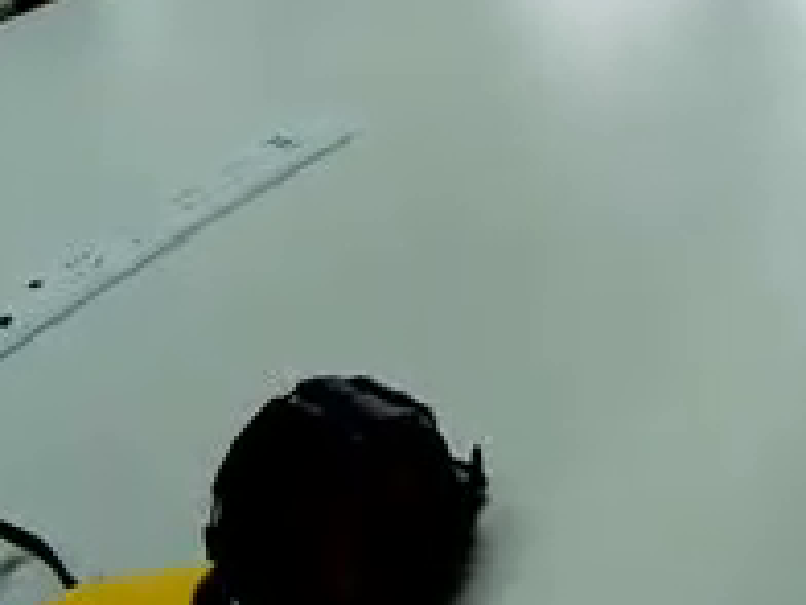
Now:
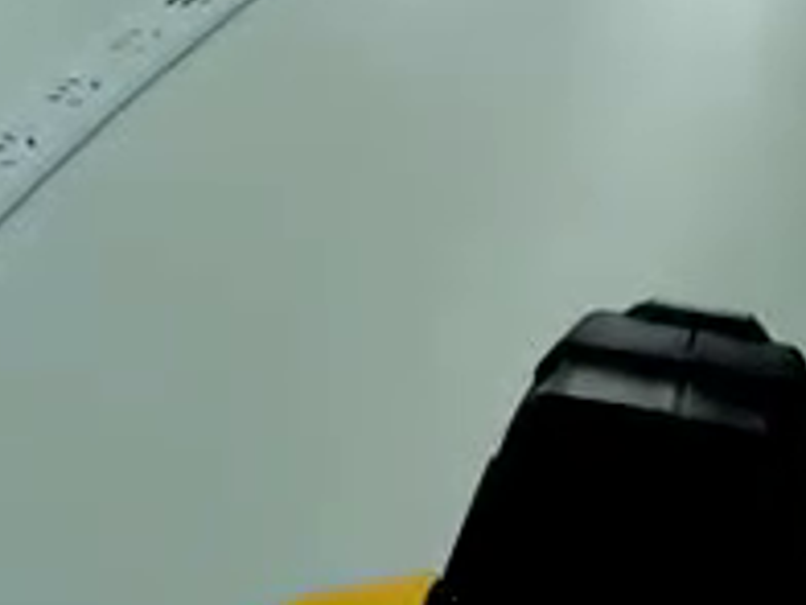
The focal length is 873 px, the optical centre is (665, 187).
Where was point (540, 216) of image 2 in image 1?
[454, 332]
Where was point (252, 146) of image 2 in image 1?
[298, 255]
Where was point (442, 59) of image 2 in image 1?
[442, 214]
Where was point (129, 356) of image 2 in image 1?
[182, 368]
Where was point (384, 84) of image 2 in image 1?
[396, 226]
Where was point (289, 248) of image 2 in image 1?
[295, 325]
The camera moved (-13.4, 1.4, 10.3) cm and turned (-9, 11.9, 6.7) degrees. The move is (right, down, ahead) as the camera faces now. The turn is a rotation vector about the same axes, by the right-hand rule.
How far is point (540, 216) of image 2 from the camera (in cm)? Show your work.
In image 1: (454, 332)
Lens distortion: small
Corrected for the turn = (454, 332) rotated by (9, -11.9, -6.7) degrees = (266, 235)
Shift in x = 266 - 540 = -274 px
Pixels from centre = 266 - 665 = -399 px
Depth = (focal length · move right - pixels from centre · move ahead) / shift = (873 · (-13.4) - (-399) · 10.3) / (-274) = (-11698.2 - (-4109.7)) / (-274) = -7588.5 / (-274) = 27.7 cm
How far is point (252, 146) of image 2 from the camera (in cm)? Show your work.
In image 1: (298, 255)
Lens distortion: too large to triangulate
Depth by eye ≈ 28.8 cm
